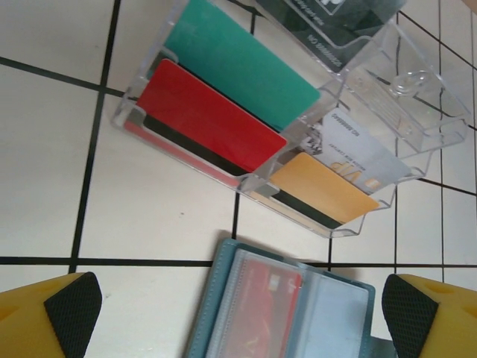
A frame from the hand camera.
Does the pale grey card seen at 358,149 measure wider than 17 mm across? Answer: Yes.
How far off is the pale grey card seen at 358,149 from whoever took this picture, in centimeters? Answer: 19.6
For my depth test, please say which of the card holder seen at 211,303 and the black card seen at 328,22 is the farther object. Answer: card holder
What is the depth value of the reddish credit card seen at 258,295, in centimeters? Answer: 20.2
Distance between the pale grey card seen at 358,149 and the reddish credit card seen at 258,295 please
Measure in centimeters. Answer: 12.0
